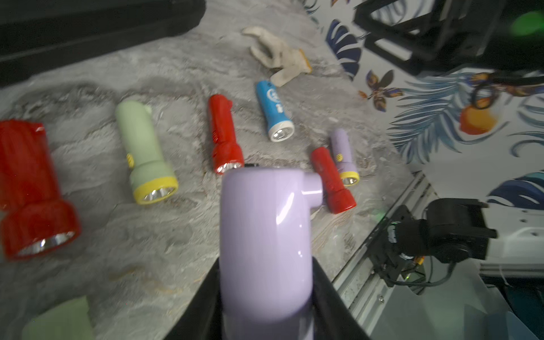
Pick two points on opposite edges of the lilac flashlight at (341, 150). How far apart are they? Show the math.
True size ≈ 12.1 cm
Edges: (335, 129), (351, 185)
Size in pixels = sqrt((351 - 335)^2 + (185 - 129)^2) = 58 px
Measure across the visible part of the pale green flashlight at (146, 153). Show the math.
True size ≈ 12.3 cm
Edges: (133, 100), (158, 201)
Size in pixels = sqrt((158 - 133)^2 + (201 - 100)^2) = 104 px
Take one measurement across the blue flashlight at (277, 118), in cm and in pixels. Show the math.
True size ≈ 11.7 cm
Edges: (267, 80), (284, 140)
Size in pixels = sqrt((284 - 267)^2 + (140 - 80)^2) = 62 px
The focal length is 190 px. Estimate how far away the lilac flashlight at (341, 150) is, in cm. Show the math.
Distance = focal length * true size / size in pixels = 190 * 12.1 / 58 = 39.6 cm
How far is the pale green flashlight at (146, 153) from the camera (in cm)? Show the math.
Distance = focal length * true size / size in pixels = 190 * 12.3 / 104 = 22.5 cm
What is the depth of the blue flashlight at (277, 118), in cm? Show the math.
Distance = focal length * true size / size in pixels = 190 * 11.7 / 62 = 35.9 cm
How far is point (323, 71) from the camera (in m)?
0.559
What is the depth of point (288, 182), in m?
0.071
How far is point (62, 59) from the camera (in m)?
0.234
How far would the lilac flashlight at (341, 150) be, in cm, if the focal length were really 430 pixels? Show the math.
Distance = focal length * true size / size in pixels = 430 * 12.1 / 58 = 89.7 cm
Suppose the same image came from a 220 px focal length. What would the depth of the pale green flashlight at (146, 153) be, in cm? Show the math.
Distance = focal length * true size / size in pixels = 220 * 12.3 / 104 = 26.0 cm
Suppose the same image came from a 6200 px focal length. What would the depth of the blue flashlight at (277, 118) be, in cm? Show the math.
Distance = focal length * true size / size in pixels = 6200 * 11.7 / 62 = 1170.0 cm
